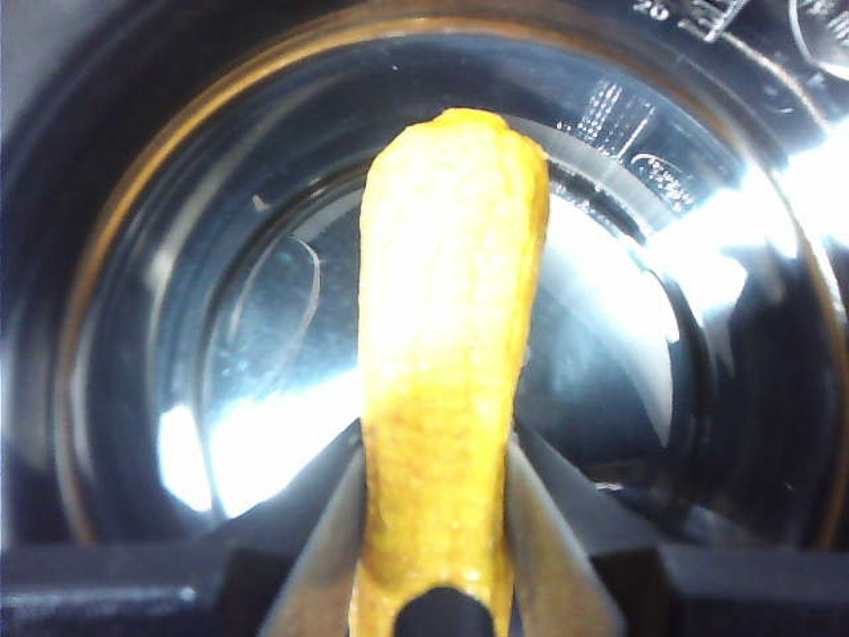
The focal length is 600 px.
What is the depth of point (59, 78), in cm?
11.5
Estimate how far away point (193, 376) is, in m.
0.169
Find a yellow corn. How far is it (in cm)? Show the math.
Pixel: (455, 199)
Endpoints: (443, 584), (457, 109)
Size in pixels = √((457 - 443)² + (584 - 109)²) = 475 px
Actual size ≈ 9.1 cm
Depth = focal length · actual size / size in pixels = 600 · 9.1 / 475 = 11.5 cm
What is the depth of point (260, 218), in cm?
16.5
